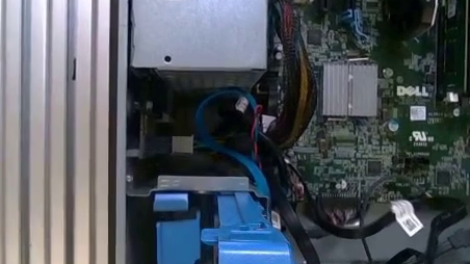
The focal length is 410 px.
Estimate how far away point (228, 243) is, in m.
0.118
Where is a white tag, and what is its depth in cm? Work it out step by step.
Position in the image: (400, 207)
Opposite edges: (398, 201), (415, 233)
Apparent size = sqrt((415 - 398)^2 + (233 - 201)^2) = 36 px
Actual size: about 2.0 cm
Distance = focal length * actual size / apparent size = 410 * 2.0 / 36 = 22.8 cm
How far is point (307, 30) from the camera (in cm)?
33.0
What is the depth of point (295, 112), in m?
0.259
